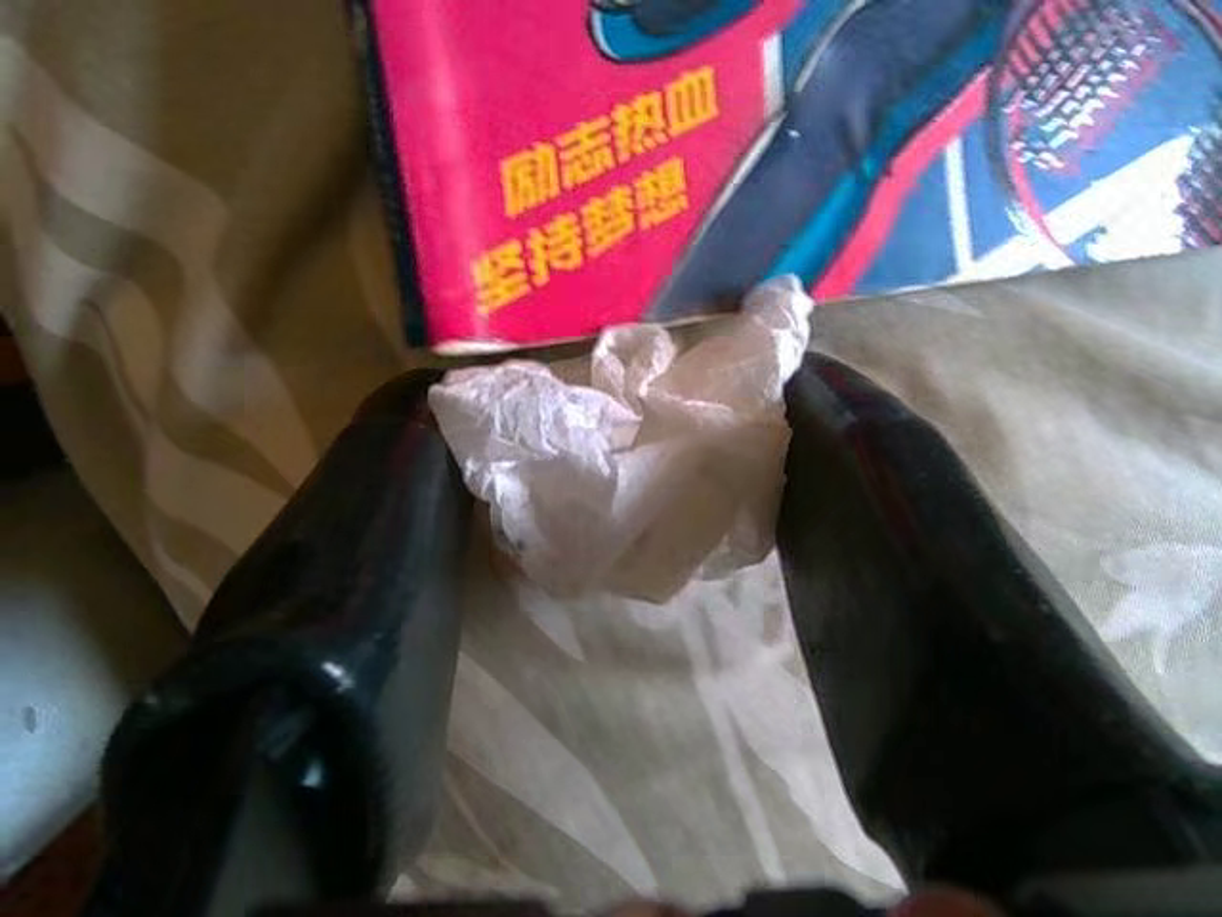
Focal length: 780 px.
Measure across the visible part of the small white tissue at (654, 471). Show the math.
Real span ≈ 3.2 cm
Edges: (614, 329), (685, 581)
Span in pixels = √((685 − 614)² + (581 − 329)²) = 262 px
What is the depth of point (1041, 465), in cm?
10.7
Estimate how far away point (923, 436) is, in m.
0.076
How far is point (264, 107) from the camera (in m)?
0.086
